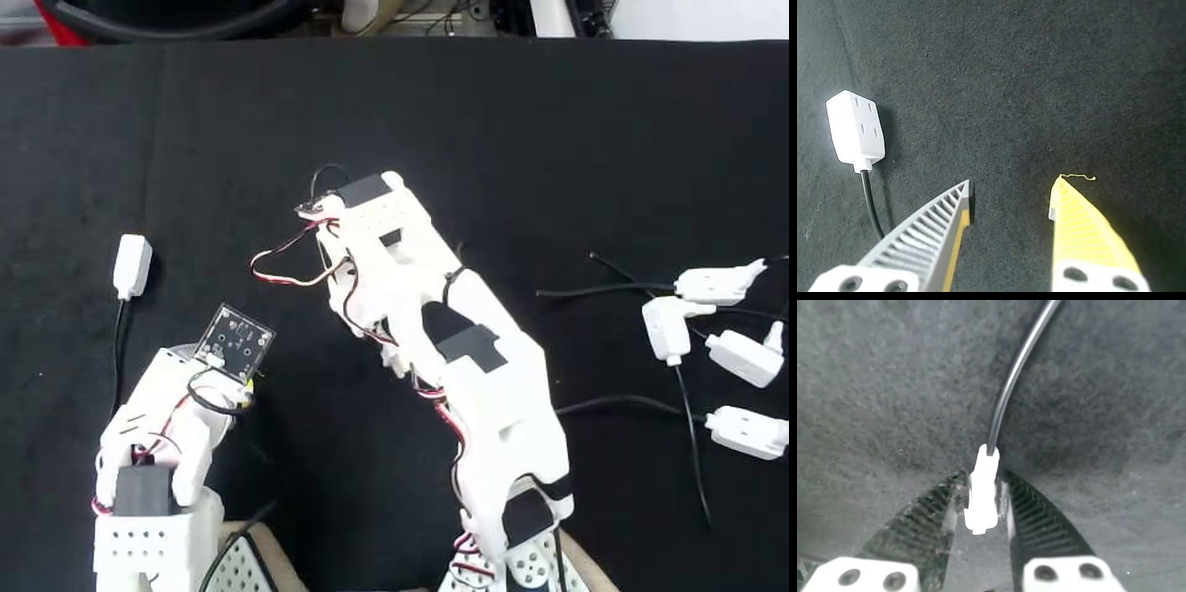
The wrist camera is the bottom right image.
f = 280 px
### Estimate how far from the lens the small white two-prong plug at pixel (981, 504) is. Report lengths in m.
Estimated at 0.124 m.

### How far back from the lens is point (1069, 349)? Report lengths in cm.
It's about 8.6 cm away.

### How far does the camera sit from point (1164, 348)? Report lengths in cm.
Looks like 8.3 cm.

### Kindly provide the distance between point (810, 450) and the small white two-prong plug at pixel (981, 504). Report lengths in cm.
Approximately 8.5 cm.

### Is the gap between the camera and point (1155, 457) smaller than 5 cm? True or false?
False

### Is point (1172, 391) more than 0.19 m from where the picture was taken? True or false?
False

